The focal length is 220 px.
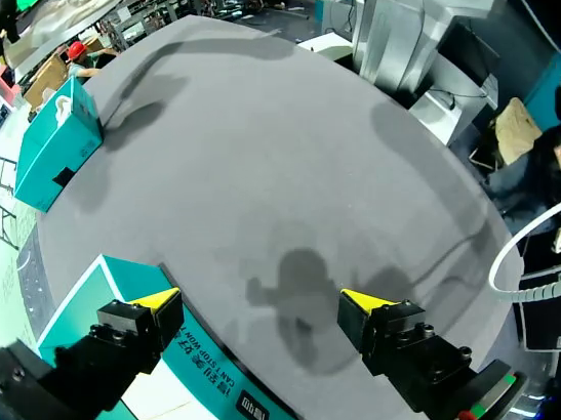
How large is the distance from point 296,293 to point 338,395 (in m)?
0.198

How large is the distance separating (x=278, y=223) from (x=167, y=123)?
0.343m

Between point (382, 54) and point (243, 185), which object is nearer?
point (243, 185)

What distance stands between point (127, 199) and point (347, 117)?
0.479 metres

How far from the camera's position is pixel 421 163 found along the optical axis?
1.222 ft

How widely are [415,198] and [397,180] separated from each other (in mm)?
49

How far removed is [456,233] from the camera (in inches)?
12.76

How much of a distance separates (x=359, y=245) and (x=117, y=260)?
1.138 feet

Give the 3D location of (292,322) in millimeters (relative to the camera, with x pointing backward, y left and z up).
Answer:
(-289, -19, -164)

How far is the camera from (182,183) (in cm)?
36.5

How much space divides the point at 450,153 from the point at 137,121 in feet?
2.515

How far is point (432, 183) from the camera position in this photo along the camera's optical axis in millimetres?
358

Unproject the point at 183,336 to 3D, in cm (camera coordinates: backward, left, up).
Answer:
(-21.8, 12.0, -15.8)

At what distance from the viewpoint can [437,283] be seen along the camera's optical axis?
0.974ft

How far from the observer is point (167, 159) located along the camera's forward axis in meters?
0.384

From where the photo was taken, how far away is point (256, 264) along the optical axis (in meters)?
0.318

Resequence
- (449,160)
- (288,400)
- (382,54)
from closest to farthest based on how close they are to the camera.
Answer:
(288,400), (449,160), (382,54)

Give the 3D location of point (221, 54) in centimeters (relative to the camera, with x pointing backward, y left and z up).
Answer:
(-50.4, 16.9, 46.2)

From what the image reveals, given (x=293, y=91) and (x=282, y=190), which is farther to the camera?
(x=293, y=91)

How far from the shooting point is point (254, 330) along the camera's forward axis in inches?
11.21

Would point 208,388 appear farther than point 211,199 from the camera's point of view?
No

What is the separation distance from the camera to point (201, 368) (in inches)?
7.51

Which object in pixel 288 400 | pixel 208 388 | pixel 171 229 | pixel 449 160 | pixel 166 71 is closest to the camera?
pixel 208 388
